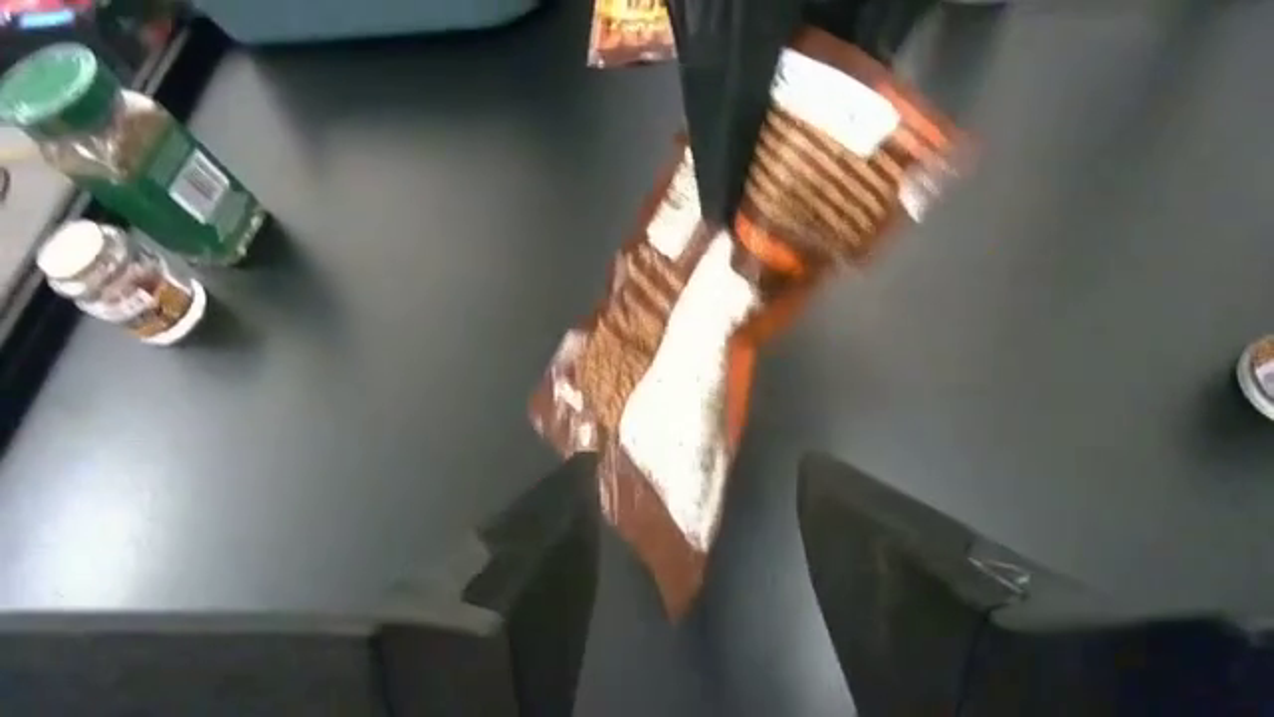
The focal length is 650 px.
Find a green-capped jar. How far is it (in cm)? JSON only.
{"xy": [108, 136], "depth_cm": 28.6}
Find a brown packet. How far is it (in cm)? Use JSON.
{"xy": [630, 38], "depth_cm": 38.3}
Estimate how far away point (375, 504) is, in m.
0.276
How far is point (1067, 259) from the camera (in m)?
0.279
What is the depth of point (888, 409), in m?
0.258
